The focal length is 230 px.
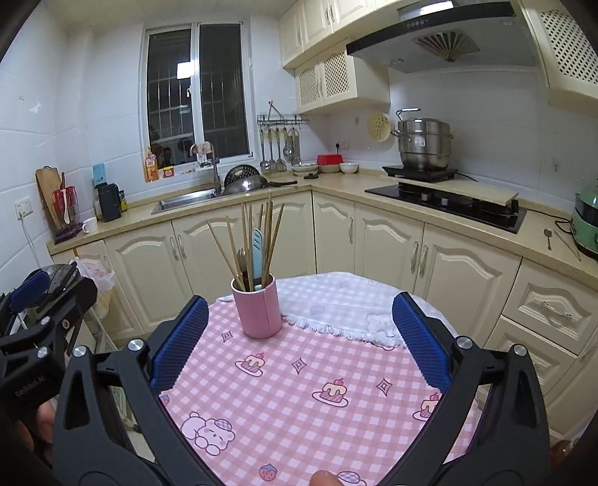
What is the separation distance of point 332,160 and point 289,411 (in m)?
1.84

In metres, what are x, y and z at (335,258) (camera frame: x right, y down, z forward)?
(0.209, 0.176, 1.415)

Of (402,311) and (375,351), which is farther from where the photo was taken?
(375,351)

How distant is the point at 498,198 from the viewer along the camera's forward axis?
24.36 inches

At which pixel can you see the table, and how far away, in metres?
(299, 392), 0.286 metres

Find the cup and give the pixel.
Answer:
(259, 308)

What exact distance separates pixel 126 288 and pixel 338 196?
1.34m

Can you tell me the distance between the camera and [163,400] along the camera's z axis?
9.74 inches

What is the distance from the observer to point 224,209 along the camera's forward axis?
4.012 ft

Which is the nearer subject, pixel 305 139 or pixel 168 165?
pixel 168 165

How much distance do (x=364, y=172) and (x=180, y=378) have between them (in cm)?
179.4

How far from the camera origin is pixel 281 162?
1.89 meters

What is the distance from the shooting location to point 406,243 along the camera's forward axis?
2.916 feet

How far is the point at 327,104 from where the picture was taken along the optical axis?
146.8 centimetres

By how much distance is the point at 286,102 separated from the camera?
1.77 metres

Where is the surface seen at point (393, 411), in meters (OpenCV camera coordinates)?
(0.129, 0.254, 0.230)

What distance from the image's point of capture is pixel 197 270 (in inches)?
48.46

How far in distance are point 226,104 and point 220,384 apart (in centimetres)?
190.4

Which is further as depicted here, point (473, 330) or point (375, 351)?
point (473, 330)
